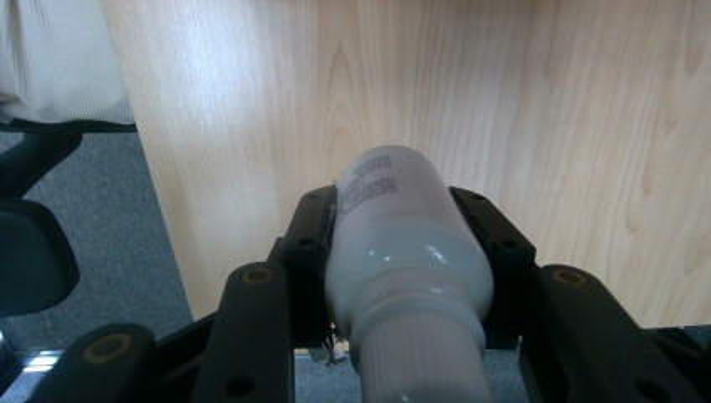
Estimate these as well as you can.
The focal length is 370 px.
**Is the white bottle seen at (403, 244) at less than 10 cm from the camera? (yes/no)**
yes

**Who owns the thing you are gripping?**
I can't tell who owns it from the photo.

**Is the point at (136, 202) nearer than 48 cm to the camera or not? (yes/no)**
no

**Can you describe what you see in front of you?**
A white bottle with a ribbed cap is held between the black jaws of a gripper, above a light wood-grain surface. To the left there is some pale ribbed fabric, a black part that looks like a chair's armrest, and a grey floor.

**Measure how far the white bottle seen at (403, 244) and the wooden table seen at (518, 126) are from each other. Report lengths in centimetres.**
around 20.1 cm

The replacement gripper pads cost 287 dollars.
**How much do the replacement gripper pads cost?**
The replacement gripper pads cost 287 dollars.

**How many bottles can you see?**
Just one

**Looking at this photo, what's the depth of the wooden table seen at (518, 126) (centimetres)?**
around 23.6 cm

